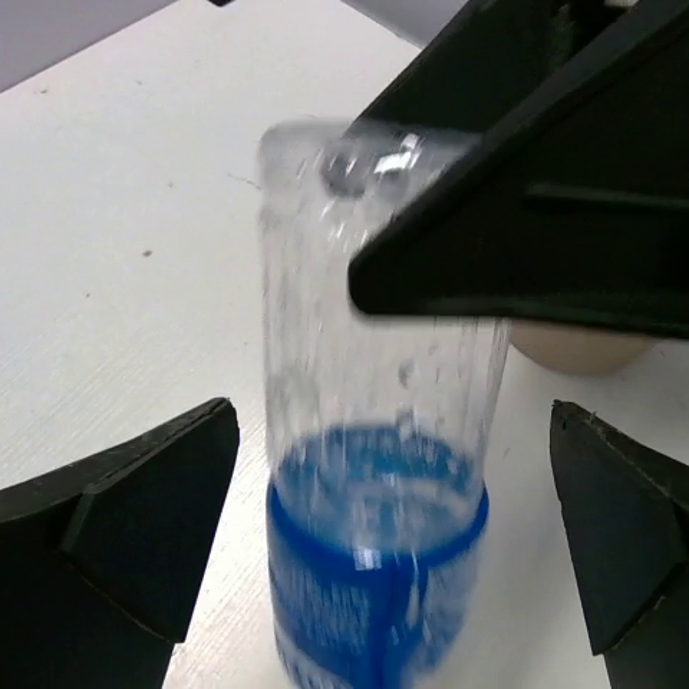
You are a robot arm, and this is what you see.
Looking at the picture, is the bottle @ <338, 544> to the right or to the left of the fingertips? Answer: left
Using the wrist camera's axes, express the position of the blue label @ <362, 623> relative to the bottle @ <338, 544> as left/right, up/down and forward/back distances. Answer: right 0.6cm, then down 2.2cm, then forward 0.4cm
